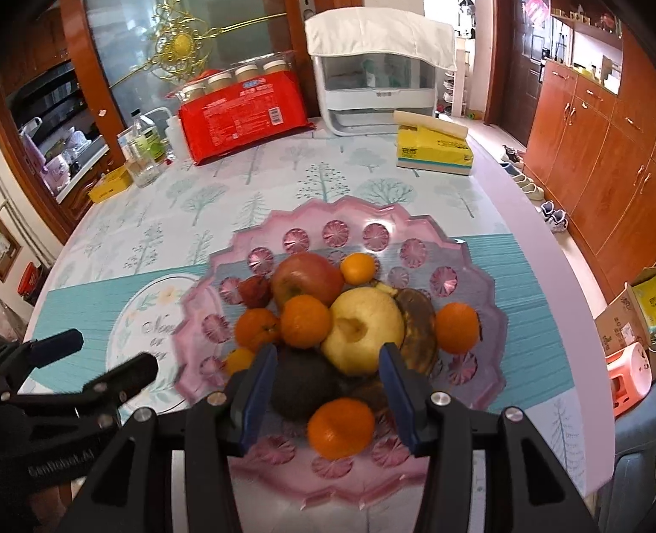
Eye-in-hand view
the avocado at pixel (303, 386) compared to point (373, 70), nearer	the avocado at pixel (303, 386)
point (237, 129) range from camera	50.7 centimetres
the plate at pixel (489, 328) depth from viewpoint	17.2 centimetres
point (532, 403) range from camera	17.3 centimetres
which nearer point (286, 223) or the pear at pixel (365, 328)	the pear at pixel (365, 328)
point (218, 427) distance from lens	6.5 centimetres
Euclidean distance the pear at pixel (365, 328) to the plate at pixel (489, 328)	10.0 centimetres
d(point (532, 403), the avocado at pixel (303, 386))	22.8 centimetres
